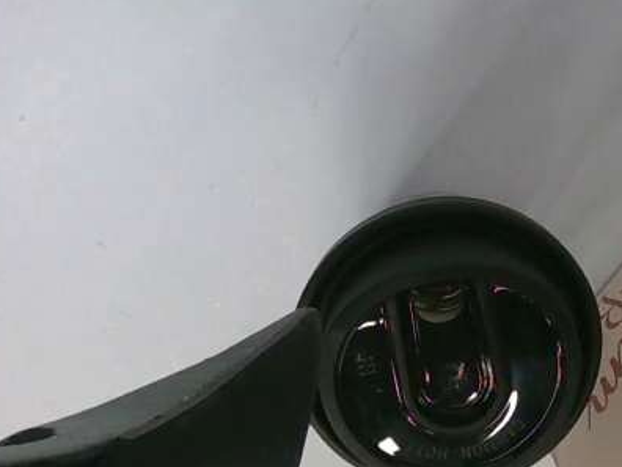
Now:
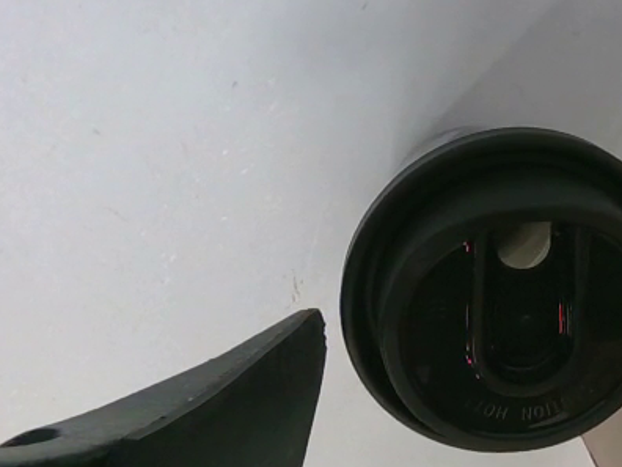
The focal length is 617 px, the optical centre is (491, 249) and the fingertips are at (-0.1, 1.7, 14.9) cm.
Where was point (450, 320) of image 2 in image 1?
[379, 373]
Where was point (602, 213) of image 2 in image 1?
[498, 267]
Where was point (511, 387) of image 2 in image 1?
[444, 429]
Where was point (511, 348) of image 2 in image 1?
[440, 393]
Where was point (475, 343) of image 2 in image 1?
[407, 395]
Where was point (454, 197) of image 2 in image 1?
[369, 270]
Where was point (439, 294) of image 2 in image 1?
[367, 356]
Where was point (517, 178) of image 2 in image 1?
[421, 246]
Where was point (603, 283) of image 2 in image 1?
[517, 328]
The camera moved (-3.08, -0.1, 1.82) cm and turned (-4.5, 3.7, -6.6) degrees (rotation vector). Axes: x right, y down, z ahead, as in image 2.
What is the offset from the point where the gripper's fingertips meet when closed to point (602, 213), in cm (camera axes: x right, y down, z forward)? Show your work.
Same point in image 1: (498, 267)
Lens distortion: small
With the camera's turn undone = (498, 267) rotated by (4.5, -3.7, 6.6) degrees = (459, 217)
Shift in x = 459 - 602 = -143 px
Pixels from centre = 459 - 491 = -32 px
Depth = (focal length * move right - pixels from centre * move ahead) / shift = (617 * (-3.08) - (-32) * 1.82) / (-143) = (-1900.36 - (-58.24)) / (-143) = -1842.12 / (-143) = 12.9 cm
Right of the camera = (x - centre x) * depth / focal length = (602 - 491) * 12.9 / 617 = 2.3 cm
Down from the camera = (y - centre y) * depth / focal length = (213 - 249) * 12.9 / 617 = -0.8 cm
Offset = (right, down, depth) - fingertips = (2.3, -0.8, 12.9) - (-0.1, 1.7, 14.9) = (2.4, -2.5, -2.0) cm
Between the fingers? no
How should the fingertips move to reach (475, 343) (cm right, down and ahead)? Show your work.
Same point in image 1: (407, 395)
Lens distortion: small
With the camera's turn undone = (407, 395) rotated by (4.5, -3.7, 6.6) degrees = (354, 333)
Shift in x = 354 - 475 = -121 px
Pixels from centre = 354 - 491 = -137 px
Depth = (focal length * move right - pixels from centre * move ahead) / shift = (617 * (-3.08) - (-137) * 1.82) / (-121) = (-1900.36 - (-249.34)) / (-121) = -1651.02 / (-121) = 13.6 cm
Right of the camera = (x - centre x) * depth / focal length = (475 - 491) * 13.6 / 617 = -0.4 cm
Down from the camera = (y - centre y) * depth / focal length = (343 - 249) * 13.6 / 617 = 2.1 cm
Offset = (right, down, depth) - fingertips = (-0.4, 2.1, 13.6) - (-0.1, 1.7, 14.9) = (-0.3, 0.4, -1.3) cm
Between the fingers? yes
